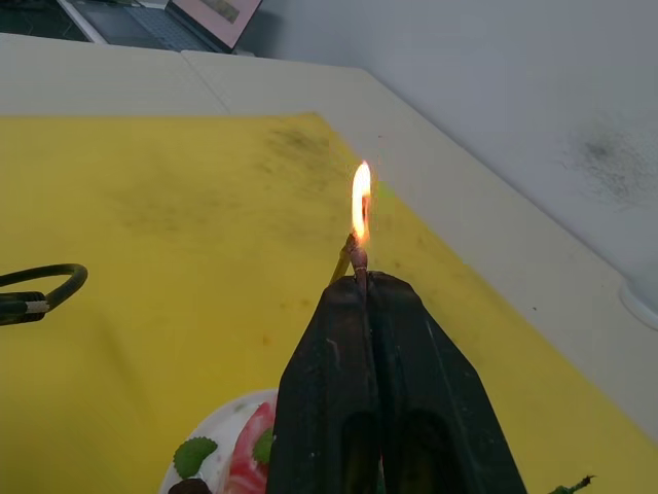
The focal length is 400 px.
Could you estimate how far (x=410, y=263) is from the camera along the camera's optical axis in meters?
0.37

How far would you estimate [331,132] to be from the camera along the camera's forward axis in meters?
0.50

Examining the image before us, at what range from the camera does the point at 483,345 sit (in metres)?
0.33

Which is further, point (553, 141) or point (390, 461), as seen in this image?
point (553, 141)

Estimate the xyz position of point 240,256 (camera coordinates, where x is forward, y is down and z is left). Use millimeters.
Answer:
(300, 8, 69)

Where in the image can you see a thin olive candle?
[341, 259]

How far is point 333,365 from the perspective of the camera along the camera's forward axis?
66mm

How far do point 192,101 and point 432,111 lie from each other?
1.377 ft

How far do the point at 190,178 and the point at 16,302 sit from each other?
232 mm

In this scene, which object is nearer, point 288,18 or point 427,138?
point 427,138

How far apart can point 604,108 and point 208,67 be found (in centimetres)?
53.8

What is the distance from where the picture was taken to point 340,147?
0.48m

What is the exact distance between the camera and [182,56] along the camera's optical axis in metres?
0.56

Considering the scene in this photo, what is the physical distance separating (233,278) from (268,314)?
0.124 feet

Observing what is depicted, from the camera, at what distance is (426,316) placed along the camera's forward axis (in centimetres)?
7.6

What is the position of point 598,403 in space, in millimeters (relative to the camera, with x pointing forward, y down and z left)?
(326, 129, -220)

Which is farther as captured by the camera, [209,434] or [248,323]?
[248,323]

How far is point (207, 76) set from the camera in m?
0.54
